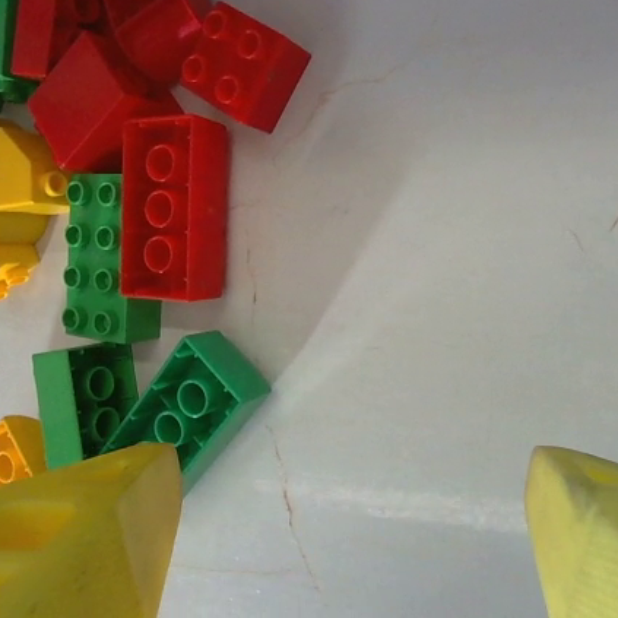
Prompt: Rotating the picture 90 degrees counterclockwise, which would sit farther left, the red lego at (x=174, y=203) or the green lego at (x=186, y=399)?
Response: The red lego

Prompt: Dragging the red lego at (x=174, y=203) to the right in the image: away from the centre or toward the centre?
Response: Toward the centre

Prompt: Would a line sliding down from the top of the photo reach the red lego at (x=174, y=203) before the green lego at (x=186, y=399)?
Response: Yes

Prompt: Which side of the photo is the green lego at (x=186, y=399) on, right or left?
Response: Left

